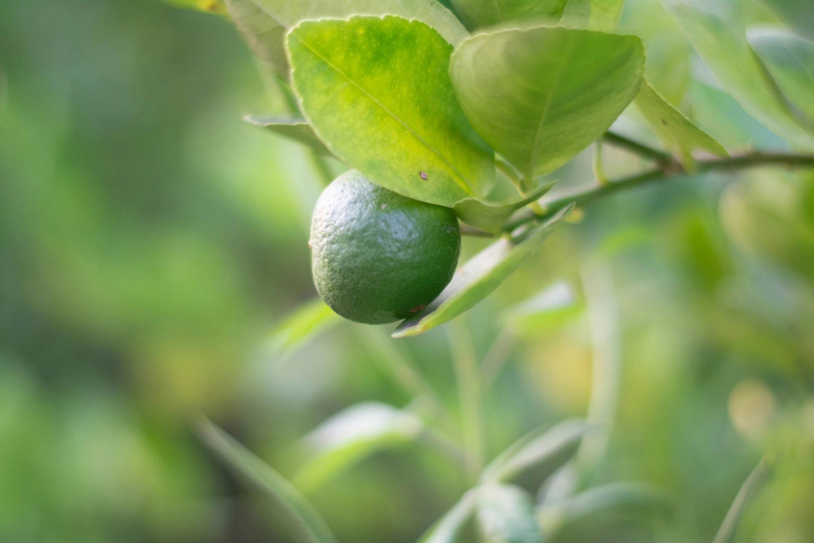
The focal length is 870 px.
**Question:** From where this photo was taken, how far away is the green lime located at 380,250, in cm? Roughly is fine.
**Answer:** 25 centimetres

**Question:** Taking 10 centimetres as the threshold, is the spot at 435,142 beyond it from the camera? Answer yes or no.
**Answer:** Yes

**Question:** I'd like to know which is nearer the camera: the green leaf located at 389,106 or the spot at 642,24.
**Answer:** The green leaf located at 389,106

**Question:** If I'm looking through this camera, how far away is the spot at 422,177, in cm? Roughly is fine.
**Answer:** 25 centimetres

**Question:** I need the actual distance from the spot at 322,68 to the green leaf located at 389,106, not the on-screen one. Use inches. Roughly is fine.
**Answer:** 1 inch

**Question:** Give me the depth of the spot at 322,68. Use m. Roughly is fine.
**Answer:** 0.23 metres

